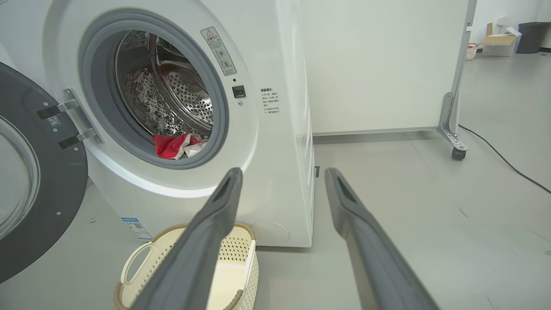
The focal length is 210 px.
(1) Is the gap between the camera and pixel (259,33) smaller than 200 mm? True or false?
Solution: false
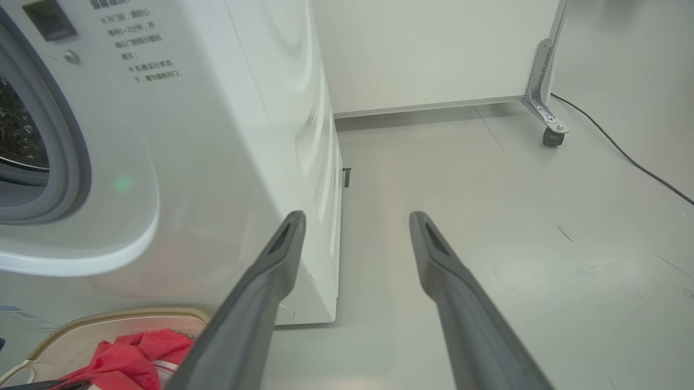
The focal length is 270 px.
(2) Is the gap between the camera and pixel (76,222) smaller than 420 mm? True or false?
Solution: true
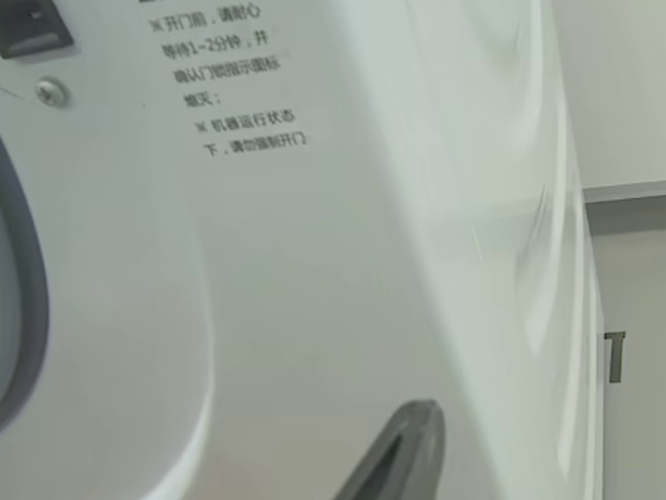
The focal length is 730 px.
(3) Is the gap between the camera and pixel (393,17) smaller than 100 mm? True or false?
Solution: false
